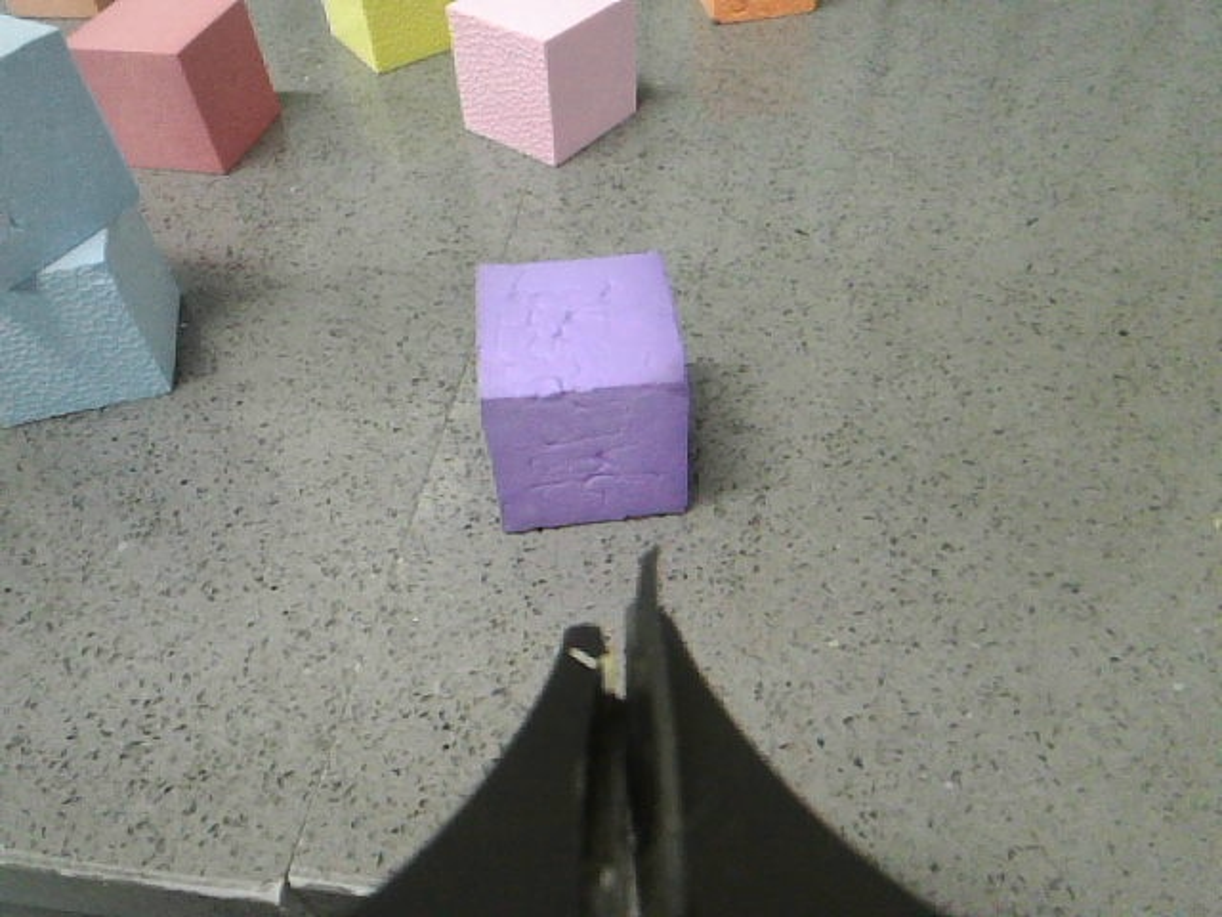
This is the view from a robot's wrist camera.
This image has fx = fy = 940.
### For my lab report, what is the width of the purple cube at (x=583, y=371) in cm? Digits only.
5.5

### Longest side of the purple cube at (x=583, y=371) — how long in cm? Digits only.
8.0

